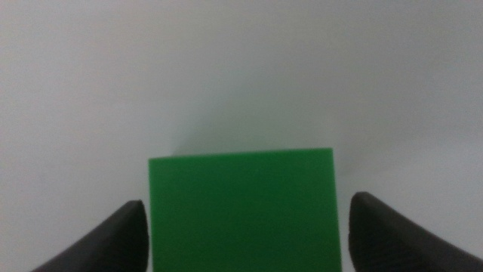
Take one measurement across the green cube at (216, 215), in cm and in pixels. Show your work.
True span: about 6.5 cm
Edge pixels: (150, 219), (336, 209)
Apparent span = sqrt((336 - 150)^2 + (219 - 209)^2) = 186 px
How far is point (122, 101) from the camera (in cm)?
15.3
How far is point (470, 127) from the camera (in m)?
0.165
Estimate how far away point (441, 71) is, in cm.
16.6
